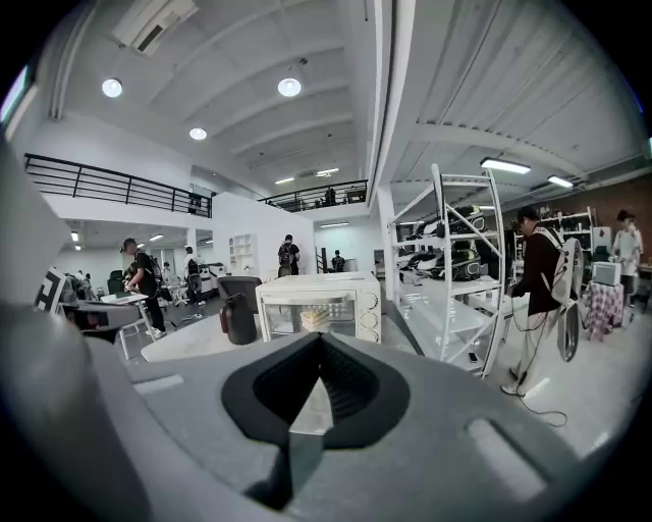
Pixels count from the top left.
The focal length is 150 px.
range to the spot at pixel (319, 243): 5.80 meters
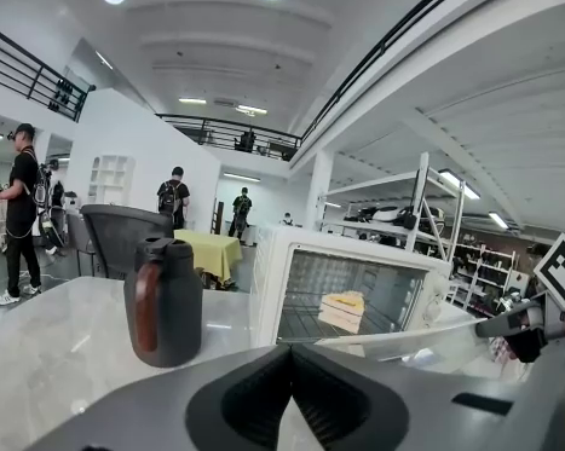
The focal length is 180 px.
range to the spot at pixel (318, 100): 4.76 meters
